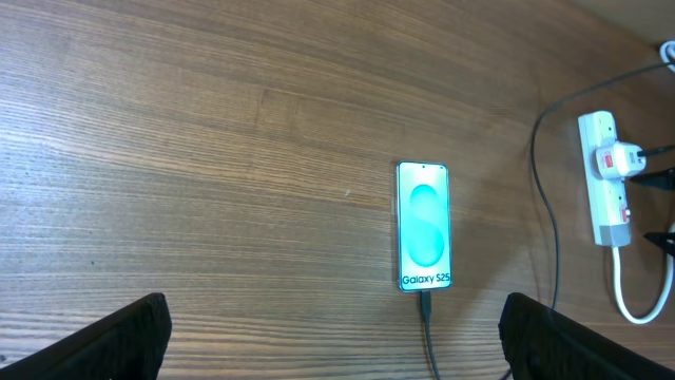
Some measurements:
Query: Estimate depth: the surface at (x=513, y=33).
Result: Approx. 50.2 cm.
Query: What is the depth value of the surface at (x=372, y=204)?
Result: Approx. 37.9 cm.
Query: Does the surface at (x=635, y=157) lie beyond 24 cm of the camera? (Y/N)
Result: Y.
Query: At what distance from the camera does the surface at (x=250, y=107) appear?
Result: Approx. 34.1 cm.
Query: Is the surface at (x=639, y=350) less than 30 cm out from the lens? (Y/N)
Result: N.
